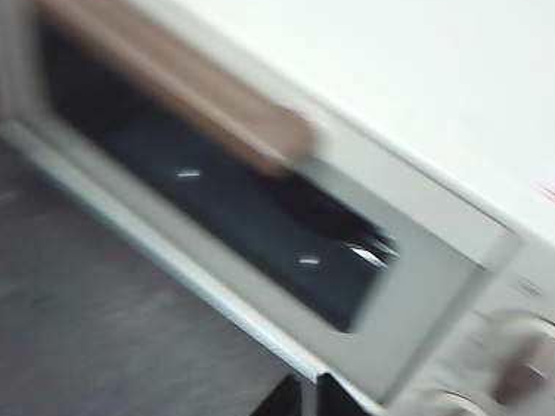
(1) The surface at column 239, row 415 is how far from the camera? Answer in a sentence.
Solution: It's roughly 36.9 cm from the lens.
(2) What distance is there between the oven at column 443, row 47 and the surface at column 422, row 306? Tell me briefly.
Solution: 10.4 cm
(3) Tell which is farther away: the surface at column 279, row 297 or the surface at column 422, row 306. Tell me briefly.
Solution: Probably the surface at column 279, row 297.
